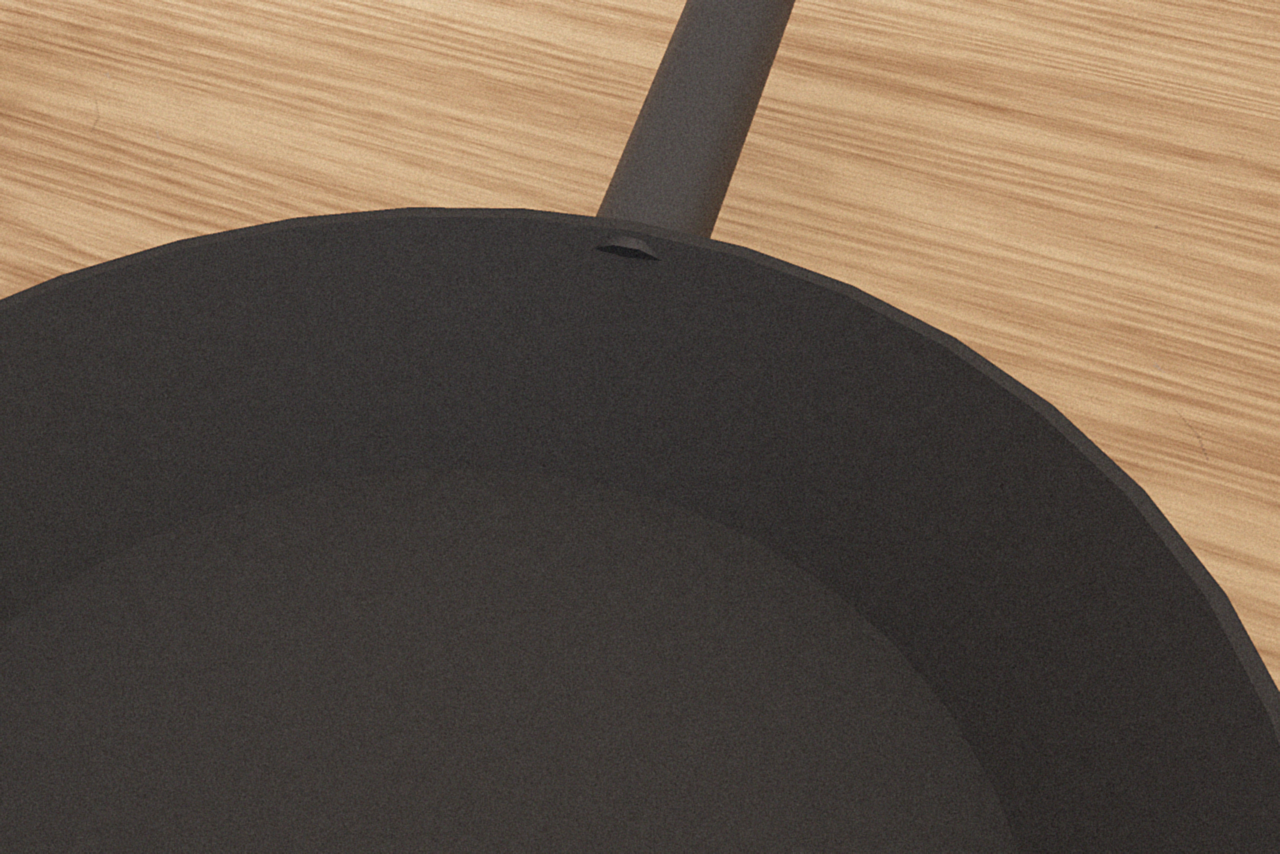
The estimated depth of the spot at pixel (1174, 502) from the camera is 0.282 m.
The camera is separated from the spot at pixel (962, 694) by 0.243 m.
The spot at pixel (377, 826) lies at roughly 0.230 m from the camera.
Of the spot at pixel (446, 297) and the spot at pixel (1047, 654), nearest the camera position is the spot at pixel (1047, 654).
